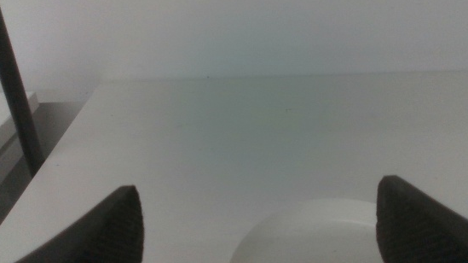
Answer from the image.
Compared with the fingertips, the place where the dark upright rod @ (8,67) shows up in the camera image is higher.
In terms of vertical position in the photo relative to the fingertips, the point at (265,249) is further down.
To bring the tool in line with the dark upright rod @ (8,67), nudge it left.
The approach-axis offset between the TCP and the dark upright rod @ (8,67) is 30.6 centimetres.
